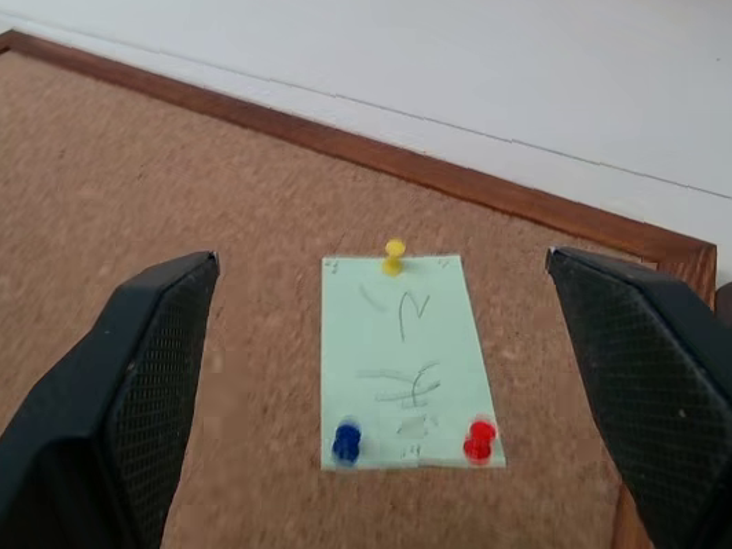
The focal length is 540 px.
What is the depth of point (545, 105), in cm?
29.1
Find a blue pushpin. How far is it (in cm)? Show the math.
Position in the image: (346, 446)
Endpoints: (343, 461), (351, 422)
Size in pixels = sqrt((351 - 343)^2 + (461 - 422)^2) = 40 px
Physical size ≈ 1.0 cm
Distance from the camera = focal length * physical size / size in pixels = 540 * 1.0 / 40 = 13.5 cm
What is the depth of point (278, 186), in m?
0.23
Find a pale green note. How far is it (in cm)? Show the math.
Position in the image: (401, 355)
Endpoints: (323, 363), (482, 361)
Size in pixels = sqrt((482 - 323)^2 + (363 - 361)^2) = 159 px
Physical size ≈ 5.0 cm
Distance from the camera = focal length * physical size / size in pixels = 540 * 5.0 / 159 = 17.0 cm
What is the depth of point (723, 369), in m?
0.06
